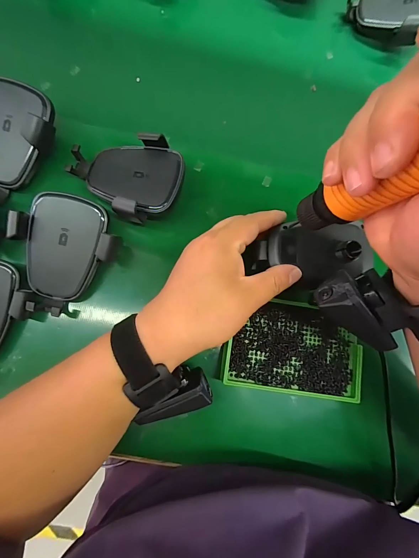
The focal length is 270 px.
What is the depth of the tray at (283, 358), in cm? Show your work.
Endpoints: (224, 346), (362, 366)
Actual size ~ 14.6 cm
Apparent size = sqrt((362 - 224)**2 + (366 - 346)**2) = 139 px
Distance from the camera = focal length * actual size / apparent size = 270 * 14.6 / 139 = 28.4 cm
